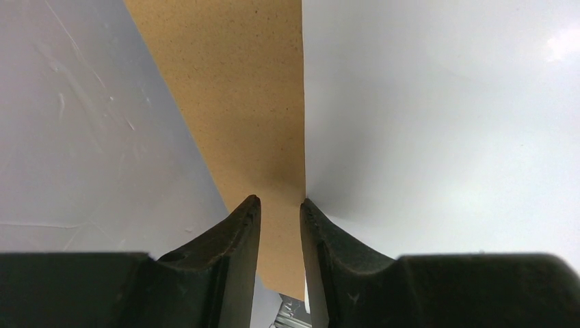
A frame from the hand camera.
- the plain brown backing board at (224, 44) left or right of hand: left
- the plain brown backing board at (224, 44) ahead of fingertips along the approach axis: 1.6 cm
